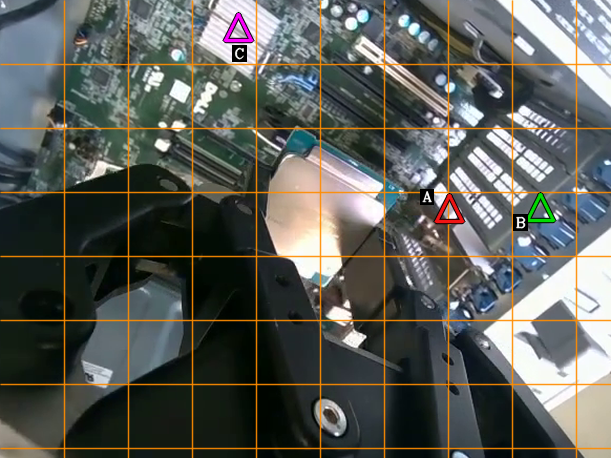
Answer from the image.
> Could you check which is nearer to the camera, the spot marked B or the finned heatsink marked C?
spot marked B
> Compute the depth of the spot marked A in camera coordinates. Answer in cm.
31.9
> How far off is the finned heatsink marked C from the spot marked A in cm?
20.2
